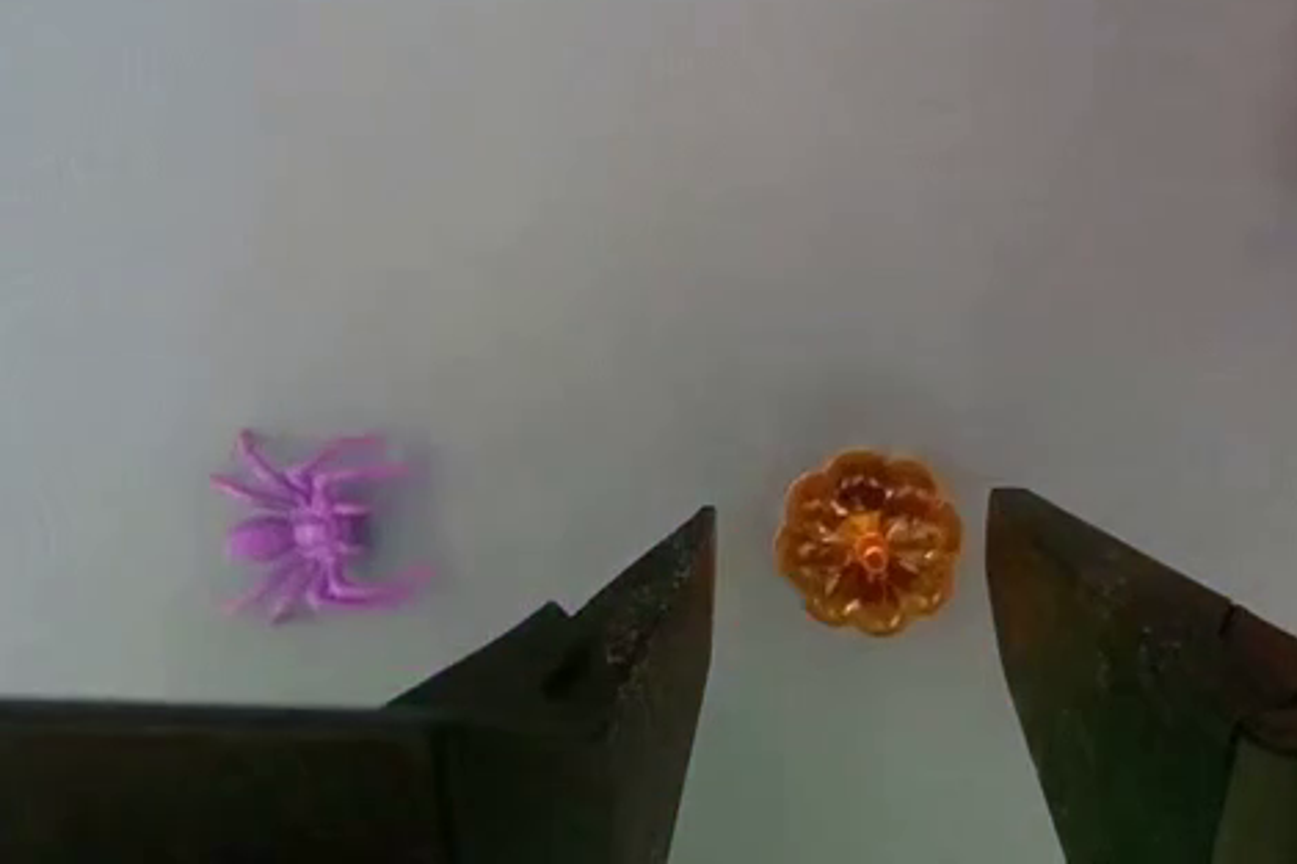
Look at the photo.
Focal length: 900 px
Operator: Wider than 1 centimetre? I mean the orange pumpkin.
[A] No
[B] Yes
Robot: [B]
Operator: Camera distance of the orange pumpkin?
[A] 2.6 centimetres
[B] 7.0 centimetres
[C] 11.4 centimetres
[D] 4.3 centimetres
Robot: [C]
